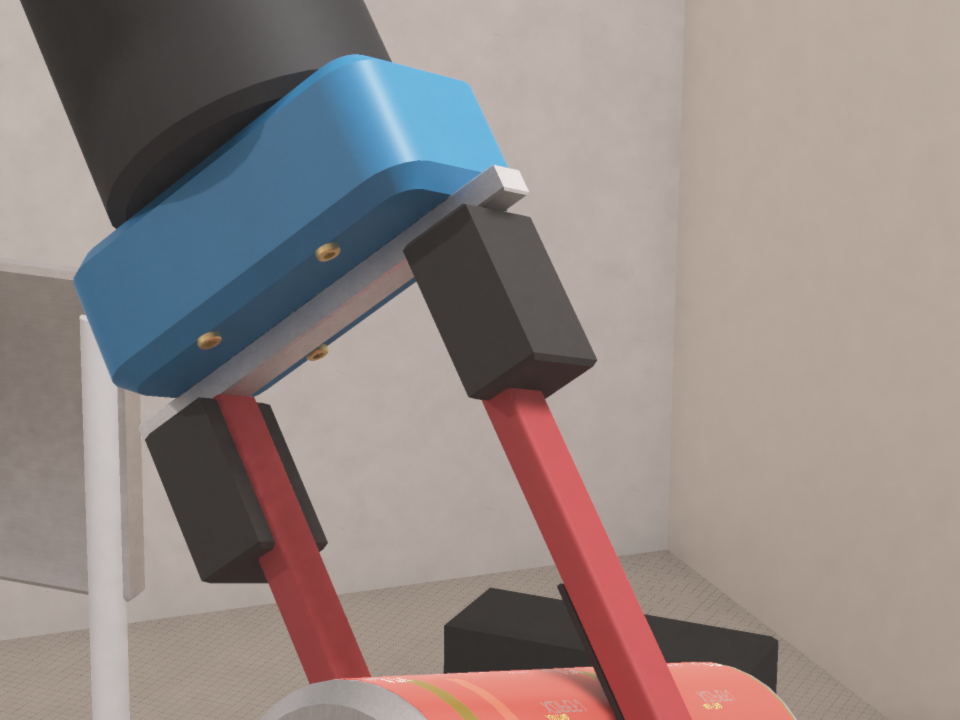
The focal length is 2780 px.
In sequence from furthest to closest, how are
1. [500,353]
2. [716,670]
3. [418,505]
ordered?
[418,505] → [716,670] → [500,353]

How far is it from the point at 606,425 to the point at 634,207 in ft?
0.999

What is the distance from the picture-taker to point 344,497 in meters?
3.671

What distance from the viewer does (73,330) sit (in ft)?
6.619

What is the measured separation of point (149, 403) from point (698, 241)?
0.759 metres

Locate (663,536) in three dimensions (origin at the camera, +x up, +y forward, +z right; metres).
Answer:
(-0.246, 3.874, 0.256)

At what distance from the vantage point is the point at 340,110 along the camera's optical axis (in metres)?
0.540

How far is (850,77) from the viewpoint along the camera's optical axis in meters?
3.272

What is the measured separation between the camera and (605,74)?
3.646 m

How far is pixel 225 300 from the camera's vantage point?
0.555m

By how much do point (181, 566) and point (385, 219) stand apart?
310.0 centimetres

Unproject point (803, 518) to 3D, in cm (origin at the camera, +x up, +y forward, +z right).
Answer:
(-19.9, 349.3, 40.6)

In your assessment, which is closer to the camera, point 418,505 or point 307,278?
point 307,278

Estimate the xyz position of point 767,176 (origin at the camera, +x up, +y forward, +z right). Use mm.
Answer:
(230, 3492, 361)

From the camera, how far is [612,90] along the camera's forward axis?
11.994 feet

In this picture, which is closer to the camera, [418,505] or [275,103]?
[275,103]

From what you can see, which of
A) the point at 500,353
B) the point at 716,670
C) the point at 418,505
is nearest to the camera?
the point at 500,353

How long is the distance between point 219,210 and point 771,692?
150 mm

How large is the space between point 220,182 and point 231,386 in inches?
1.79

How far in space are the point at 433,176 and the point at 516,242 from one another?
2.1 cm

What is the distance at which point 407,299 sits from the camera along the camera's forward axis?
3627 millimetres

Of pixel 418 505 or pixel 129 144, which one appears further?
pixel 418 505

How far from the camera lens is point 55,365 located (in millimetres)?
2032
